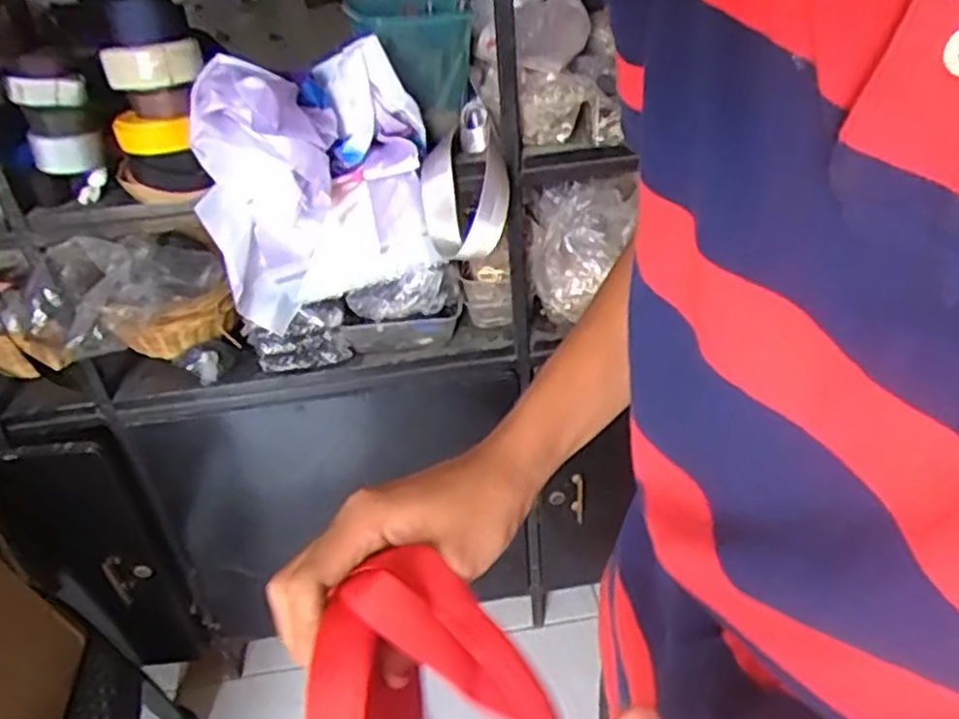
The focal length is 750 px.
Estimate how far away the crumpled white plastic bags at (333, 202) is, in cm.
90.7
